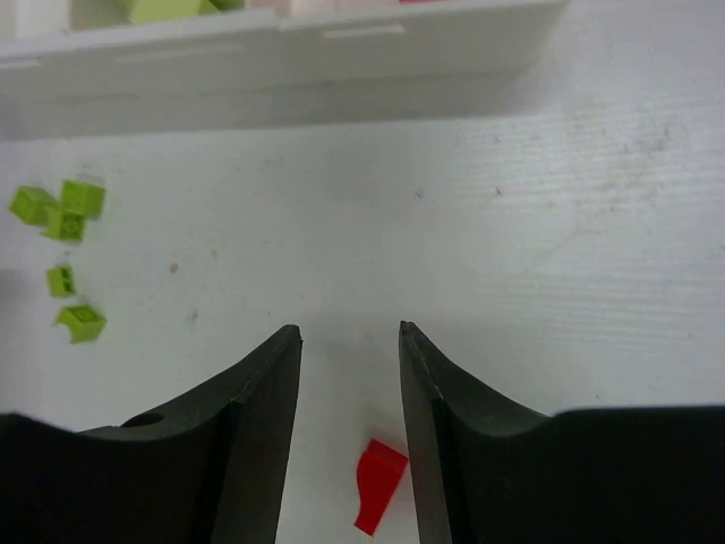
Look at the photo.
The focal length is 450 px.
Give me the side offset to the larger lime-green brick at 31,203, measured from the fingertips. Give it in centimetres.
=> Left: 17.2 cm.
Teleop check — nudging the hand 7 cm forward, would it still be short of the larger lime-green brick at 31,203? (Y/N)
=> Y.
